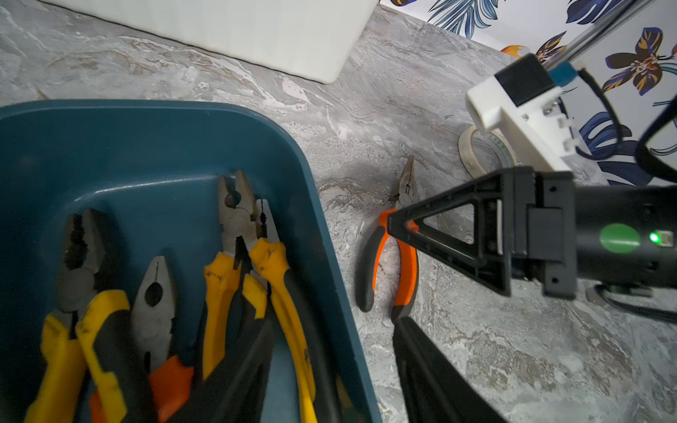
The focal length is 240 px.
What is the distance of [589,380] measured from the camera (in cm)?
25.9

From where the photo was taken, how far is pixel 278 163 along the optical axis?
171mm

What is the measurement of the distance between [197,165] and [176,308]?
9.3cm

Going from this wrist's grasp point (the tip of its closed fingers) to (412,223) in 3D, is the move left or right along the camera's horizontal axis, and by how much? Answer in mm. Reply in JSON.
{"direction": "right", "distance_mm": 61}

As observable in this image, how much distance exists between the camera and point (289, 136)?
0.509ft

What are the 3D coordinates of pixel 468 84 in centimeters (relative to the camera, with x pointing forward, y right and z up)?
(41.7, 23.7, 19.0)

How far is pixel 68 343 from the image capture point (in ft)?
0.390

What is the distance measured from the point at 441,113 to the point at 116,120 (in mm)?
365

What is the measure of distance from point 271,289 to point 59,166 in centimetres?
14.1

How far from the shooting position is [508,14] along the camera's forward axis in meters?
0.490

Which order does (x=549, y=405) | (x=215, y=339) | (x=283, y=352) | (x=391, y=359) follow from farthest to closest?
1. (x=549, y=405)
2. (x=391, y=359)
3. (x=283, y=352)
4. (x=215, y=339)

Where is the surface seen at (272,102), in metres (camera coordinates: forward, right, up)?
(0.242, -0.062, 0.093)

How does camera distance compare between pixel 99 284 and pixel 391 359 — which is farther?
pixel 391 359

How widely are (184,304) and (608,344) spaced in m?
0.473

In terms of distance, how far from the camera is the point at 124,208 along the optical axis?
6.34 inches

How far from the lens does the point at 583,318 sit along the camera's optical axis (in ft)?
0.971

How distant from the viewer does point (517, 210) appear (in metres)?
0.140

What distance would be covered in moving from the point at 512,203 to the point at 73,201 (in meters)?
0.275

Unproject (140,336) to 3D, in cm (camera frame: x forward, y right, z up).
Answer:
(13.3, -10.9, -7.2)

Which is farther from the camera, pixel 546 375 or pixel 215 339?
pixel 546 375

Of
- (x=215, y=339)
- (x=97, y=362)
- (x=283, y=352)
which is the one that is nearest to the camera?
(x=97, y=362)

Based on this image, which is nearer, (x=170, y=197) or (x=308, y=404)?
(x=308, y=404)

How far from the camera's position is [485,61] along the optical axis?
0.484 m

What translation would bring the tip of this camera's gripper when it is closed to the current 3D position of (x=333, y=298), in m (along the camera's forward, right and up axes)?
(0.037, 0.000, -0.001)

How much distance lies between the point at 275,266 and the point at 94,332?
91 mm

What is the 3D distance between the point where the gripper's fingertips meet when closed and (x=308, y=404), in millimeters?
66

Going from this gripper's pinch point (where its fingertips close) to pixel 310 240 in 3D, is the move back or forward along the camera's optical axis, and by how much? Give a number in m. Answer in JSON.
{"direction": "forward", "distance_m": 0.055}
